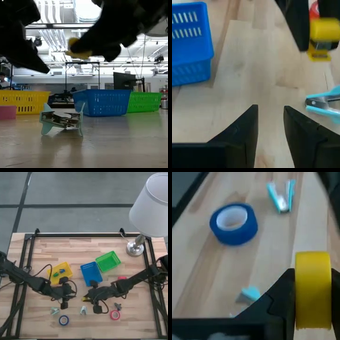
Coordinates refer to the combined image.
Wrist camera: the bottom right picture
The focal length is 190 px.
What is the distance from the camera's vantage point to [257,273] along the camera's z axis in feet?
0.77

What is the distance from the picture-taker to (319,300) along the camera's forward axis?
0.09 m

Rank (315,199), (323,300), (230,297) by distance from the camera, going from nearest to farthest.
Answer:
(323,300), (230,297), (315,199)

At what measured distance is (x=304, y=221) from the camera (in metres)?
0.26

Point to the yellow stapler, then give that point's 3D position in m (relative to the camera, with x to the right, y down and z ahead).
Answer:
(313, 290), at (0.027, 0.016, 0.086)

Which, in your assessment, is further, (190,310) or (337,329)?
(190,310)

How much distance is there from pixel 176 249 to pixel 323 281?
243 millimetres

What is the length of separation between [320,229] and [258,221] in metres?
0.09

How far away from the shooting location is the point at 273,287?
0.08 metres

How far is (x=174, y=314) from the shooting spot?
0.23 meters

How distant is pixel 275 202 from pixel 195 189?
0.17 m

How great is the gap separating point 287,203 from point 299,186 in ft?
0.19

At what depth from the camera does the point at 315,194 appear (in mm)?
294

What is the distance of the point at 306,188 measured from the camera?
0.31 m

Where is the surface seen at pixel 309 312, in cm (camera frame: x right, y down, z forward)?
(2.5, 2.7, 8.7)

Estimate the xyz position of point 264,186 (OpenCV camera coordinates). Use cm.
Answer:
(1.5, -12.2, 33.1)

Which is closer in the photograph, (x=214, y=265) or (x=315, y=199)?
(x=214, y=265)

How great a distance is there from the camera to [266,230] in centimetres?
27.0
